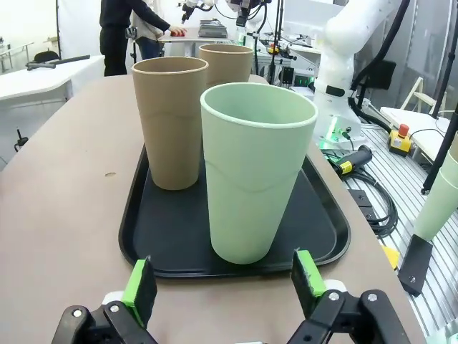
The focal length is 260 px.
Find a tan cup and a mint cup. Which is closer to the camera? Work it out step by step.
Tan cup: pixel (169, 84), depth ≈ 24.0 cm
Mint cup: pixel (258, 125), depth ≈ 14.8 cm
Compare the depths: 14.8 < 24.0
Closer to the camera: mint cup
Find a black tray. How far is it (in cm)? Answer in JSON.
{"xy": [174, 236], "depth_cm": 27.5}
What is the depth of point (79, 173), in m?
0.36
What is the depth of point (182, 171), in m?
0.32
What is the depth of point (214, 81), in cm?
37.3
